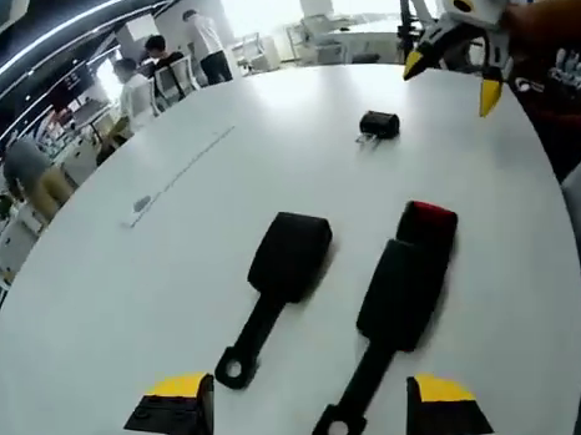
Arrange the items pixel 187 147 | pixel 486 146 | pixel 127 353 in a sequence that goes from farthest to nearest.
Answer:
pixel 187 147
pixel 486 146
pixel 127 353

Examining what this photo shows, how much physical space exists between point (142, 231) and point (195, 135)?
29.5cm

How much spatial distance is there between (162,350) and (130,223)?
24.5 centimetres

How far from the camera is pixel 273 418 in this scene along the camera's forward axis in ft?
0.48

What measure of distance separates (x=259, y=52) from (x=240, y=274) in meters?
4.45

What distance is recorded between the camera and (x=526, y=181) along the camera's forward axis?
0.24 metres

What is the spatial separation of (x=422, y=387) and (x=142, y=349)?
246 millimetres

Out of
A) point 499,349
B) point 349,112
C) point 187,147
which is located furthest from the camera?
point 187,147

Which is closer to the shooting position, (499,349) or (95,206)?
(499,349)

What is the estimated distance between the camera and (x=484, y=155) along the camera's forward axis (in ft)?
0.96

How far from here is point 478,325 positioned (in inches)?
6.05

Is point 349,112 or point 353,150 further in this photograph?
point 349,112

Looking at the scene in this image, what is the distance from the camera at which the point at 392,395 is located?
0.457 feet

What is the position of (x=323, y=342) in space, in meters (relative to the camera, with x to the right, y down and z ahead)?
(0.024, 0.093, 0.181)

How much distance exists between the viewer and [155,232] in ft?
1.09

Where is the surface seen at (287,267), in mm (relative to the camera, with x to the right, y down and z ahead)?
(-3, 40, 211)

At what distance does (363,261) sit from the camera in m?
0.22

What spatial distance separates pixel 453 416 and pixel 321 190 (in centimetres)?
26.8

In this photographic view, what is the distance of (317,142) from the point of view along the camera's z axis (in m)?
0.39

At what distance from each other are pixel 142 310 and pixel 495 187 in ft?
1.41

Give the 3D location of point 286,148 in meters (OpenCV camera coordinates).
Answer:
(-0.007, -0.105, 0.395)

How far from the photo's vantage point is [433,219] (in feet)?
0.66

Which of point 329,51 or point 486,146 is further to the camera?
point 329,51
